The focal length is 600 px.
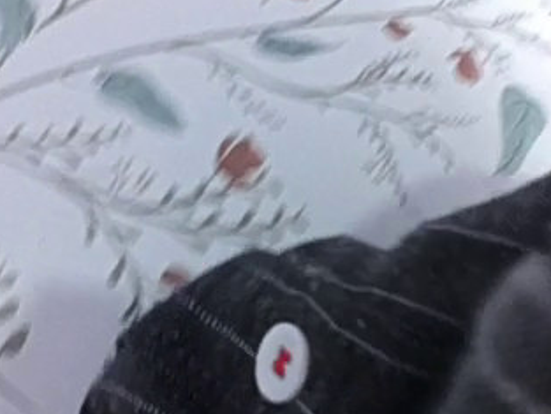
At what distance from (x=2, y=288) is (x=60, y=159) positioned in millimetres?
29

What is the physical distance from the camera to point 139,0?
0.442 ft

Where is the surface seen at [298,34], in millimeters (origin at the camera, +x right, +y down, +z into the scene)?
(5, -44, 149)

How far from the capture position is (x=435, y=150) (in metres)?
0.157

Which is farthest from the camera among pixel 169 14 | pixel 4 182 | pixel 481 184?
pixel 481 184

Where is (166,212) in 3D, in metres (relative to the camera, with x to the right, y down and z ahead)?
(-0.023, 0.001, 0.128)

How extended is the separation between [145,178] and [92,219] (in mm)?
14

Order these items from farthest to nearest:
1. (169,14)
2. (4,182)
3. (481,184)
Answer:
(481,184), (169,14), (4,182)

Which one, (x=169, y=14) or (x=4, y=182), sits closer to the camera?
(x=4, y=182)

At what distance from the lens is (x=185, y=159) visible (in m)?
0.132

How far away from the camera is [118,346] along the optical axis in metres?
0.116

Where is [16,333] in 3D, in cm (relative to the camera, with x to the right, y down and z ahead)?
(-5.2, 2.4, 11.1)

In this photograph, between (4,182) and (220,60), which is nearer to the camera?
(4,182)

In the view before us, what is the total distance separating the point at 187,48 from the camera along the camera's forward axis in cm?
13.7

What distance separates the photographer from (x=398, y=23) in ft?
0.530

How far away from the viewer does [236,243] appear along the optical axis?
13.2 centimetres

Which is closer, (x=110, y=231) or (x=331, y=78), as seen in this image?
(x=110, y=231)

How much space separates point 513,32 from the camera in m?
0.179

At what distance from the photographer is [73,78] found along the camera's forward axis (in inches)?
4.95

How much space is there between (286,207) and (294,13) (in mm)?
51

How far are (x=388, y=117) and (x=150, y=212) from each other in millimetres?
66

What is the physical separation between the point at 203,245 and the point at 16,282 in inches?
1.60

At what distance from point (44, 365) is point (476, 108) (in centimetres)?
13.2
